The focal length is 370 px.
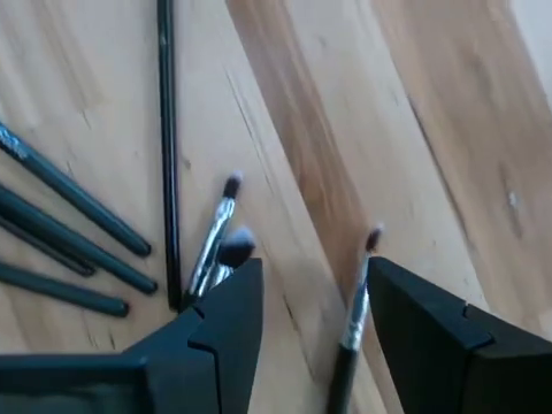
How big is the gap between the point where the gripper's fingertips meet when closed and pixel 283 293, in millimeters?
18

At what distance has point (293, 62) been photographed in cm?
12.0

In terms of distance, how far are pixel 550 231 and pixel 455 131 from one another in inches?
1.81

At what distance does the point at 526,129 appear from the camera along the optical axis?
0.120 meters

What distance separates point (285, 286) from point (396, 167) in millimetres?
52

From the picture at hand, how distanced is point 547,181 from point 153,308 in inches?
5.32

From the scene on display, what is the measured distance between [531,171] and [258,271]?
9.7 centimetres

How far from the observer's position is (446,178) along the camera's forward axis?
12.0 cm

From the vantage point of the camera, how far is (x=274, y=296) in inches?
4.70

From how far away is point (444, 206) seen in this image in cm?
12.0

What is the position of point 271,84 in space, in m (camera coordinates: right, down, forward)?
(-0.001, -0.039, 0.120)

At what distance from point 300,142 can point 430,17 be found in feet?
0.195

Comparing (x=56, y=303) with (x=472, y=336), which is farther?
(x=56, y=303)

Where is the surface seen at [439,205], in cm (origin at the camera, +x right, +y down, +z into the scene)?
(5.3, -0.1, 12.0)

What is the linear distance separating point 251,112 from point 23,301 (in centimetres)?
9.3

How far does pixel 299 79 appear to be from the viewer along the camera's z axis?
120mm

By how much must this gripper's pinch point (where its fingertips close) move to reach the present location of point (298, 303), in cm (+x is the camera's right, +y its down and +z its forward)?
(-0.7, 1.2, 1.1)

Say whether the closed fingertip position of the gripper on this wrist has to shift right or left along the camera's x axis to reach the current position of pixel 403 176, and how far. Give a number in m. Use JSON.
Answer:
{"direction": "right", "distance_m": 0.027}

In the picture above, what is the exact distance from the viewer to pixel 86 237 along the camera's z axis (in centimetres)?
11.9

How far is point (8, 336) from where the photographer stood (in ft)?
0.389

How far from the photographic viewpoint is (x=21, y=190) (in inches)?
4.68

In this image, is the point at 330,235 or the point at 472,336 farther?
the point at 330,235

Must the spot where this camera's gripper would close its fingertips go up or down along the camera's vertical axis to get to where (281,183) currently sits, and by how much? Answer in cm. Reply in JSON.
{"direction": "up", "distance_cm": 2.6}

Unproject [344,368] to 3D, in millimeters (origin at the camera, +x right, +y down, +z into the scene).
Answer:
(22, 52, 119)
